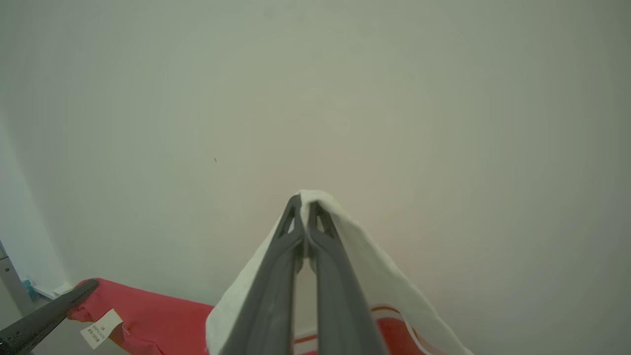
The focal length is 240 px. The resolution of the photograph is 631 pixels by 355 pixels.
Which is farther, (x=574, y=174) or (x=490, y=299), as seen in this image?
(x=490, y=299)

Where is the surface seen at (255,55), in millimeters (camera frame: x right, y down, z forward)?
(-90, -209, 357)

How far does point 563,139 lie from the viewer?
25.4 cm

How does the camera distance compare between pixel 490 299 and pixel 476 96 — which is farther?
pixel 490 299

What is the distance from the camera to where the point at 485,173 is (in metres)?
0.291

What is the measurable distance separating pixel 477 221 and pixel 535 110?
14.1cm

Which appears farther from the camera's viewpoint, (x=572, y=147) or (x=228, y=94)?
(x=228, y=94)

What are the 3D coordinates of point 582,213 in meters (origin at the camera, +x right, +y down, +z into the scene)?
(0.302, 0.020, 0.259)

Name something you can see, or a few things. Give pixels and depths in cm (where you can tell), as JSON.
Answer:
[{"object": "garment", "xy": [375, 276]}, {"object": "small white label", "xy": [101, 327]}, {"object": "red cloth", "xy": [157, 320]}, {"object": "pale wall", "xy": [345, 98], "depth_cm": 33.3}]

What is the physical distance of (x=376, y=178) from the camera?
0.346 m

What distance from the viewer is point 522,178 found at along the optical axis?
0.277 metres

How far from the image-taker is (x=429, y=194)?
322 millimetres

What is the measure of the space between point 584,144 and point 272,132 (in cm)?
39.2

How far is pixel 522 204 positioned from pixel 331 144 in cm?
25.4

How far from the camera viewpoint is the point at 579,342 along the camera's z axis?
283mm

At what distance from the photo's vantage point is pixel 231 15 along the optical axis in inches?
13.88

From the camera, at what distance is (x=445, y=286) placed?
1.110 ft

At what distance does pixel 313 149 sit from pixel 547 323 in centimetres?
39.2
